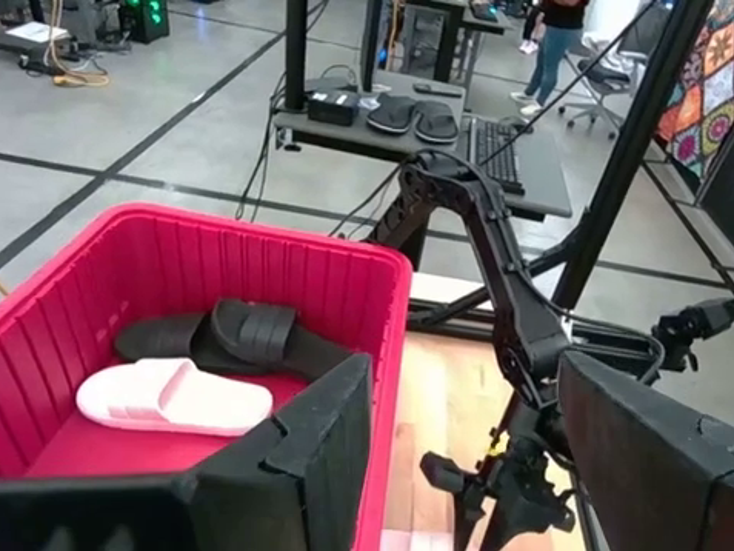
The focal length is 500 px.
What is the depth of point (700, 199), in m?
3.554
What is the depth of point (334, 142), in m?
1.244
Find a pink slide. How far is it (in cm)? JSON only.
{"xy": [151, 394], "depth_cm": 63.8}
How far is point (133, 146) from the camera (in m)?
2.924
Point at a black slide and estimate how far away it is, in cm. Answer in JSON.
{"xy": [436, 130], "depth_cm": 127.3}
